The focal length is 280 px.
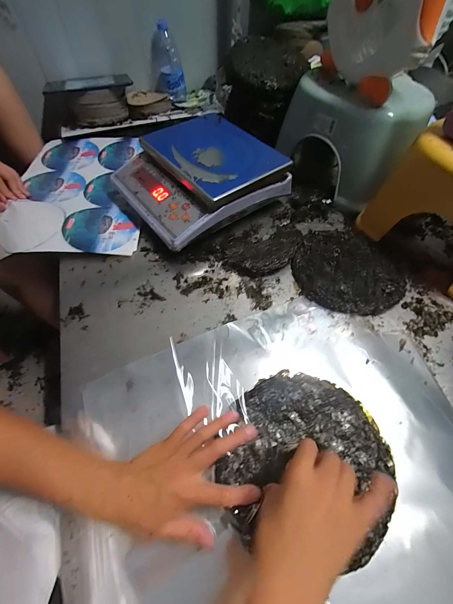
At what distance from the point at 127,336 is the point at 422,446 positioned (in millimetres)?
464

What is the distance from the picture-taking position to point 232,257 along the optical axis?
55.4 cm

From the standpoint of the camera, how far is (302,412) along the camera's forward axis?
362 mm

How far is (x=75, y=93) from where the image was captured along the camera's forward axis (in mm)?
716

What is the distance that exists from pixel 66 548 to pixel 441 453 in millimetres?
483

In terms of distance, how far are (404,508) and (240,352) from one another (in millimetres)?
280

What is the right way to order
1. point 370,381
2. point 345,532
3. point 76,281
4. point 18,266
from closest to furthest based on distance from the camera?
point 345,532
point 370,381
point 76,281
point 18,266

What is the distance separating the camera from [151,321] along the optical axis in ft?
1.60

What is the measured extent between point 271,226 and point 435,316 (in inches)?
14.02

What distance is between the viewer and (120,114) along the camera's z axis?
0.77 metres

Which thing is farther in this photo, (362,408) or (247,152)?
(247,152)

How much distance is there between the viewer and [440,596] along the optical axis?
0.30 meters

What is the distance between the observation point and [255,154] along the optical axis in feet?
1.83

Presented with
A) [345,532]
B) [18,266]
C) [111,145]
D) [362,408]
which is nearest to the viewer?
[345,532]

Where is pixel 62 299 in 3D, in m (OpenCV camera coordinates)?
(-0.298, -0.005, 0.509)

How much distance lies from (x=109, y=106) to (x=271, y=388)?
831 millimetres

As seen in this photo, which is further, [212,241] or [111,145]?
[111,145]

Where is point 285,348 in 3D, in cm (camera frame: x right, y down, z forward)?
(9.6, 7.6, 45.1)

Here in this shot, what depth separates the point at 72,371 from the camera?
430 mm

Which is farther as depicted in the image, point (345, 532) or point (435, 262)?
point (435, 262)

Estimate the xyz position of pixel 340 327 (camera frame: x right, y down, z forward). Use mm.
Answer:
(197, 44, 479)

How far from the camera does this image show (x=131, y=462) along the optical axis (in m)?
0.32

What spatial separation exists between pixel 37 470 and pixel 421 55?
0.76 metres
